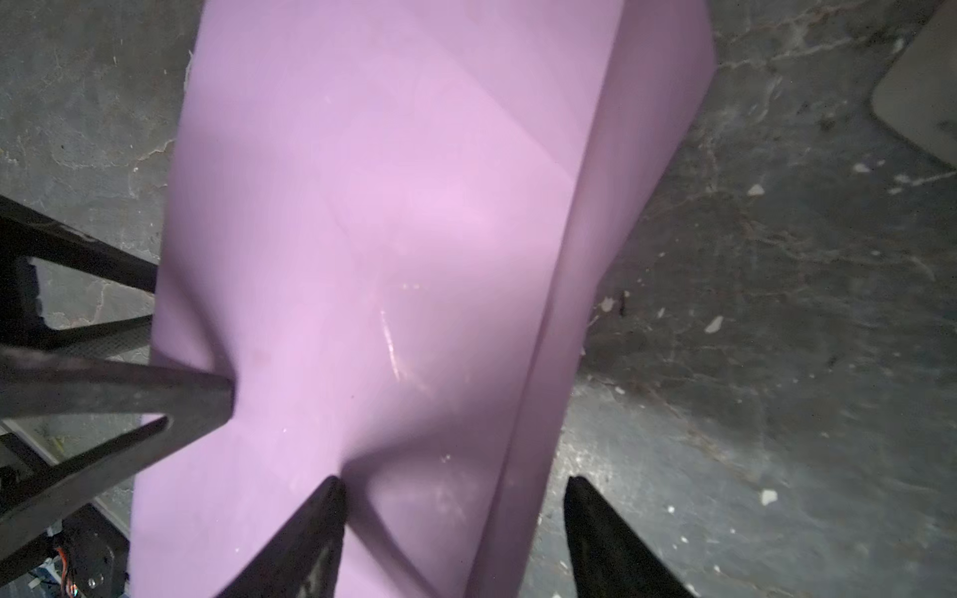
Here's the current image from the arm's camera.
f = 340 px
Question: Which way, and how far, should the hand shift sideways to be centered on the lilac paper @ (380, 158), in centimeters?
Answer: left 1.6

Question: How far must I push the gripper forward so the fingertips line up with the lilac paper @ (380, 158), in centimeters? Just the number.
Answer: 1.6

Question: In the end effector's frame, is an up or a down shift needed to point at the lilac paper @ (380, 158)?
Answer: up

